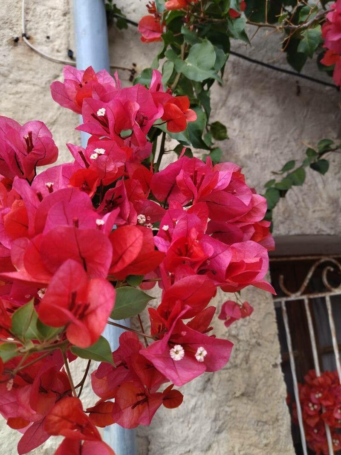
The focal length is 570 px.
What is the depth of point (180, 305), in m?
0.396
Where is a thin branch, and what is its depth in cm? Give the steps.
Pixel: (131, 330)
Endpoints: (107, 321), (157, 339)
Size in pixels = sqrt((157 - 107)**2 + (339 - 321)**2) = 53 px
True size ~ 4.1 cm
Depth = focal length * true size / size in pixels = 570 * 4.1 / 53 = 44.1 cm
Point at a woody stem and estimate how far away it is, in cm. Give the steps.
Pixel: (68, 372)
Endpoints: (62, 349), (75, 397)
Size in pixels = sqrt((75 - 62)**2 + (397 - 349)**2) = 50 px
True size ~ 3.5 cm
Depth = focal length * true size / size in pixels = 570 * 3.5 / 50 = 39.9 cm
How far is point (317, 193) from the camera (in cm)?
109.5
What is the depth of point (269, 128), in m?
1.094
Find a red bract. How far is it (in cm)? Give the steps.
Pixel: (187, 353)
Endpoints: (142, 354), (230, 352)
Size in pixels = sqrt((230 - 142)**2 + (354 - 352)**2) = 88 px
True size ~ 6.2 cm
Depth = focal length * true size / size in pixels = 570 * 6.2 / 88 = 40.2 cm
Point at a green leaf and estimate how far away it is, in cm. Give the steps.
Pixel: (196, 62)
Endpoints: (167, 58), (214, 64)
Size in pixels = sqrt((214 - 167)**2 + (64 - 58)**2) = 47 px
True size ~ 6.1 cm
Depth = focal length * true size / size in pixels = 570 * 6.1 / 47 = 74.0 cm
